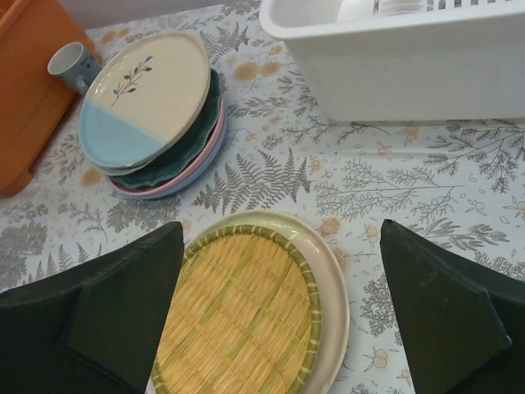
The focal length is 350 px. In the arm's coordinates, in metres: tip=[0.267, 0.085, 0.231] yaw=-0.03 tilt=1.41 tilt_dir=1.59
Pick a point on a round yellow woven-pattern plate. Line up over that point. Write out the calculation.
Round yellow woven-pattern plate: pixel (242, 332)
Where the gripper would land: (350, 307)
Offset right in the image ≈ -0.100 m
Offset up in the image ≈ -0.015 m
Image right, in the arm's axes = (cos(yaw), sin(yaw)) = (cos(-0.03), sin(-0.03)) = (1.000, -0.030)
Image up, in the arm's axes = (-sin(yaw), cos(yaw)) = (0.030, 1.000)
Move = offset right · image right + offset up · image up = -0.100 · (1.000, -0.030) + (-0.015) · (0.030, 1.000) = (-0.100, -0.012) m
Target = tip + move = (0.267, 0.085) + (-0.100, -0.012) = (0.167, 0.073) m
Distance to move = √((-0.100)² + (-0.012)²) = 0.101 m
Lined up to begin with (within 0.02 m)? 0.101 ≥ 0.02, so no
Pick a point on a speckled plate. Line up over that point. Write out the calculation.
Speckled plate: pixel (145, 99)
Where the gripper would land: (350, 307)
Offset right in the image ≈ -0.236 m
Offset up in the image ≈ 0.266 m
Image right, in the arm's axes = (cos(yaw), sin(yaw)) = (cos(-0.03), sin(-0.03)) = (1.000, -0.030)
Image up, in the arm's axes = (-sin(yaw), cos(yaw)) = (0.030, 1.000)
Move = offset right · image right + offset up · image up = -0.236 · (1.000, -0.030) + 0.266 · (0.030, 1.000) = (-0.228, 0.273) m
Target = tip + move = (0.267, 0.085) + (-0.228, 0.273) = (0.039, 0.358) m
Distance to move = √((-0.228)² + 0.273²) = 0.356 m
Lined up to begin with (within 0.02 m)? 0.356 ≥ 0.02, so no
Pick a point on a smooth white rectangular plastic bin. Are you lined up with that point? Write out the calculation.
Smooth white rectangular plastic bin: pixel (388, 42)
Where the gripper would land: (350, 307)
Offset right in the image ≈ 0.065 m
Offset up in the image ≈ 0.176 m
Image right, in the arm's axes = (cos(yaw), sin(yaw)) = (cos(-0.03), sin(-0.03)) = (1.000, -0.030)
Image up, in the arm's axes = (-sin(yaw), cos(yaw)) = (0.030, 1.000)
Move = offset right · image right + offset up · image up = 0.065 · (1.000, -0.030) + 0.176 · (0.030, 1.000) = (0.070, 0.174) m
Target = tip + move = (0.267, 0.085) + (0.070, 0.174) = (0.337, 0.259) m
Distance to move = √(0.070² + 0.174²) = 0.188 m
Lined up (within 0.02 m)? 0.188 ≥ 0.02, so no
